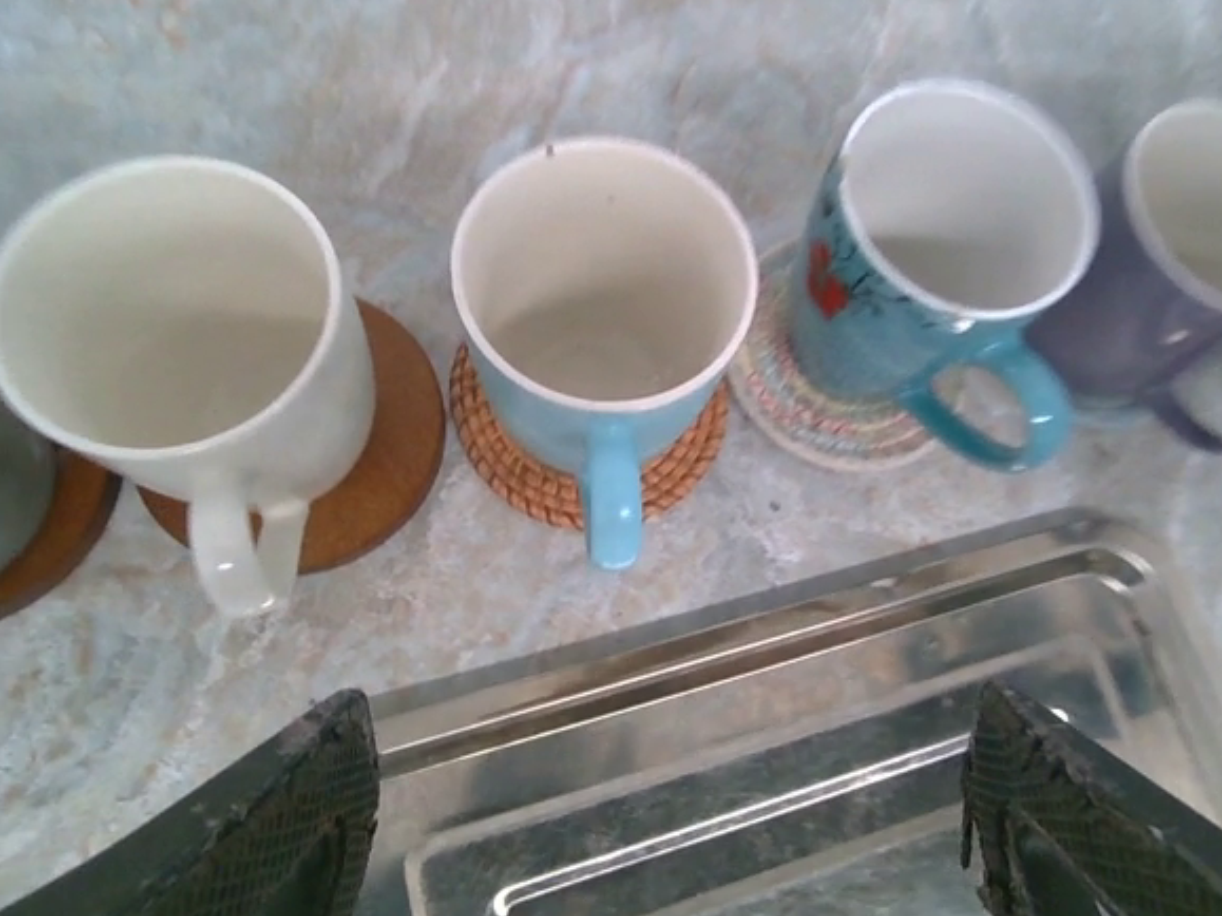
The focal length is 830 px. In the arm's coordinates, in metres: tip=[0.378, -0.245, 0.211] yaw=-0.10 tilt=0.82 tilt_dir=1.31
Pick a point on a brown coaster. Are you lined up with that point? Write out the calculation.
Brown coaster: at (393, 437)
Going straight down, the gripper lands at: (575, 730)
Gap right in the picture: about -0.069 m
Gap up in the picture: about 0.102 m
Picture right, in the arm's axes = (cos(yaw), sin(yaw)) = (cos(-0.10), sin(-0.10)) = (0.995, -0.100)
Picture up, in the arm's axes = (-sin(yaw), cos(yaw)) = (0.100, 0.995)
Move = gap right * picture right + gap up * picture up = -0.069 * (0.995, -0.100) + 0.102 * (0.100, 0.995) = (-0.058, 0.108) m
New position = tip + move = (0.378, -0.245) + (-0.058, 0.108) = (0.320, -0.137) m
Length of the move = sqrt((-0.058)^2 + 0.108^2) = 0.123 m
Lined up (within 0.02 m)? 0.123 >= 0.02, so no
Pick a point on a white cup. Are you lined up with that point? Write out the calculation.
White cup: at (188, 349)
Going straight down, the gripper lands at: (575, 730)
Gap right in the picture: about -0.127 m
Gap up in the picture: about 0.114 m
Picture right, in the arm's axes = (cos(yaw), sin(yaw)) = (cos(-0.10), sin(-0.10)) = (0.995, -0.100)
Picture up, in the arm's axes = (-sin(yaw), cos(yaw)) = (0.100, 0.995)
Move = gap right * picture right + gap up * picture up = -0.127 * (0.995, -0.100) + 0.114 * (0.100, 0.995) = (-0.115, 0.126) m
New position = tip + move = (0.378, -0.245) + (-0.115, 0.126) = (0.263, -0.119) m
Length of the move = sqrt((-0.115)^2 + 0.126^2) = 0.171 m
Lined up (within 0.02 m)? 0.171 >= 0.02, so no
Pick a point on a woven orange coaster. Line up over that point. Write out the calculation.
Woven orange coaster: at (678, 475)
Going straight down, the gripper lands at: (575, 730)
Gap right in the picture: about 0.037 m
Gap up in the picture: about 0.092 m
Picture right, in the arm's axes = (cos(yaw), sin(yaw)) = (cos(-0.10), sin(-0.10)) = (0.995, -0.100)
Picture up, in the arm's axes = (-sin(yaw), cos(yaw)) = (0.100, 0.995)
Move = gap right * picture right + gap up * picture up = 0.037 * (0.995, -0.100) + 0.092 * (0.100, 0.995) = (0.046, 0.088) m
New position = tip + move = (0.378, -0.245) + (0.046, 0.088) = (0.424, -0.157) m
Length of the move = sqrt(0.046^2 + 0.088^2) = 0.099 m
Lined up already (within 0.02 m)? 0.099 >= 0.02, so no
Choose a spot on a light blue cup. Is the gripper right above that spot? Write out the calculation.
Light blue cup: at (602, 315)
Going straight down, the gripper lands at: (575, 730)
Gap right in the picture: about 0.006 m
Gap up in the picture: about 0.150 m
Picture right, in the arm's axes = (cos(yaw), sin(yaw)) = (cos(-0.10), sin(-0.10)) = (0.995, -0.100)
Picture up, in the arm's axes = (-sin(yaw), cos(yaw)) = (0.100, 0.995)
Move = gap right * picture right + gap up * picture up = 0.006 * (0.995, -0.100) + 0.150 * (0.100, 0.995) = (0.021, 0.149) m
New position = tip + move = (0.378, -0.245) + (0.021, 0.149) = (0.399, -0.096) m
Length of the move = sqrt(0.021^2 + 0.149^2) = 0.150 m
Lined up (within 0.02 m)? 0.150 >= 0.02, so no
